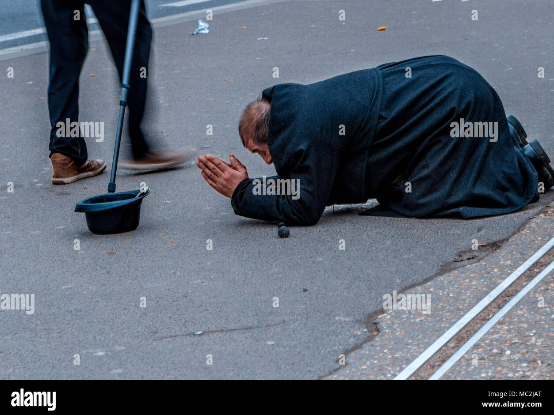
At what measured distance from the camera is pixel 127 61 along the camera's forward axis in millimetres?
4188

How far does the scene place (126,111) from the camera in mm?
5832

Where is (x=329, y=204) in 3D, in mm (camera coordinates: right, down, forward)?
(251, -14, 3701)

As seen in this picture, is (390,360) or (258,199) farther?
(258,199)

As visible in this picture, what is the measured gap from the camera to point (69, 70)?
14.4 feet

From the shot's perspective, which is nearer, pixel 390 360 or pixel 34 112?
pixel 390 360

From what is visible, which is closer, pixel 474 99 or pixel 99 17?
pixel 474 99

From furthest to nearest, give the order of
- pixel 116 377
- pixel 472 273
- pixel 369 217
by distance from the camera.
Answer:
1. pixel 369 217
2. pixel 472 273
3. pixel 116 377

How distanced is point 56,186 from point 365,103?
195 centimetres

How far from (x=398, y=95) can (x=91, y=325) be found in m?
1.73

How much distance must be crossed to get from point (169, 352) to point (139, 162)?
215cm

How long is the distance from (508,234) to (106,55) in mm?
5405

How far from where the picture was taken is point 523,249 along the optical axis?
3.29 metres

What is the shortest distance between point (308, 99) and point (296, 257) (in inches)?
28.7

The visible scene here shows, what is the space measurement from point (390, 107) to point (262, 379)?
161cm

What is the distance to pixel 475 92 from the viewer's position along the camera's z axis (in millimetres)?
3615

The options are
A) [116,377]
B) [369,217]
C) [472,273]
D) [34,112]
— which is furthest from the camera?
[34,112]

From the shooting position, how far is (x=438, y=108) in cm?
357

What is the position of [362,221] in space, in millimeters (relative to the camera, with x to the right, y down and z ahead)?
(413, 70, 3756)

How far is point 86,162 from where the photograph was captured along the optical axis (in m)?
4.55

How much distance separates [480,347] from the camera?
255 centimetres

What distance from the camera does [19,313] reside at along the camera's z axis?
2967 millimetres

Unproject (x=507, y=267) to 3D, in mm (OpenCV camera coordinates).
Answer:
(930, 243, 3127)
